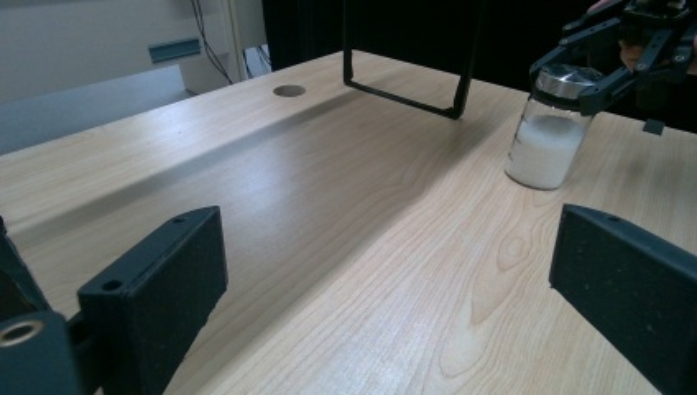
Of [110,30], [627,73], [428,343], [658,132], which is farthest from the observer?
[110,30]

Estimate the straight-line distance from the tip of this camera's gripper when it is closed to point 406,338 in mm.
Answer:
139

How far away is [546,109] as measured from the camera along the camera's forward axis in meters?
0.327

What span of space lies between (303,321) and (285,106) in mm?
362

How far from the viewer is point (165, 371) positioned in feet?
0.216

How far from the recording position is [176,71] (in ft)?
8.036

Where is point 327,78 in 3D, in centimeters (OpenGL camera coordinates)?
(-3.7, 20.8, -61.9)

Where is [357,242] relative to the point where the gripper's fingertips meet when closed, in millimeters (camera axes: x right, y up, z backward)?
(-3, -29, -180)

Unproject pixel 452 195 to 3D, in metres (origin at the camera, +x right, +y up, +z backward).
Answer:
(0.101, 0.003, -0.348)

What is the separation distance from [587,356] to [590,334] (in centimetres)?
1.7

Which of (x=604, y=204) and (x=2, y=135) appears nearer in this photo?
(x=604, y=204)

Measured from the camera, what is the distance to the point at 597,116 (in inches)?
19.91

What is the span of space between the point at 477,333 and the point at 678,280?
0.177m

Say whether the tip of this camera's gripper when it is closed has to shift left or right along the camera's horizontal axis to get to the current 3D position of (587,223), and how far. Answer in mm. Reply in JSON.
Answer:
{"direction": "right", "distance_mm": 48}

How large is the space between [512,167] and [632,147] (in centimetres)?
19.0

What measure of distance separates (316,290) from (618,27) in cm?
39.8

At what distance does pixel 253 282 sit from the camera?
0.854 feet

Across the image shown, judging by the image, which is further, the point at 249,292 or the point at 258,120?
the point at 258,120

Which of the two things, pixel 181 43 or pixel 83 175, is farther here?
pixel 181 43

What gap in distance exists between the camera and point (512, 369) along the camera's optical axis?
0.208 m

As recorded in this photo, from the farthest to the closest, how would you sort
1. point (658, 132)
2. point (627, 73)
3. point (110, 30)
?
1. point (110, 30)
2. point (658, 132)
3. point (627, 73)

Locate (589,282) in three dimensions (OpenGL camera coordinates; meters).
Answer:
(0.059, -0.021, -0.087)

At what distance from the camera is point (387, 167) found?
0.387m

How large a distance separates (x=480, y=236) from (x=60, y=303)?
32.4 centimetres

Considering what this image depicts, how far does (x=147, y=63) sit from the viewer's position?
4.781 feet

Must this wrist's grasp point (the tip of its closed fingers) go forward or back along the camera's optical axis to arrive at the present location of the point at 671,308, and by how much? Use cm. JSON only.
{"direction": "back", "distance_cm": 4.6}

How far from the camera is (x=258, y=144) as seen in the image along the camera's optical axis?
427 millimetres
